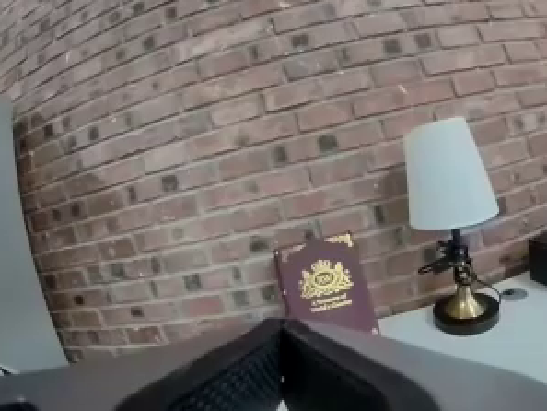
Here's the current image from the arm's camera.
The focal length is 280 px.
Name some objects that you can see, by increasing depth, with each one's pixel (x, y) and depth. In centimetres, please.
1. white table lamp: [448, 183], 40.3 cm
2. maroon book: [321, 281], 50.1 cm

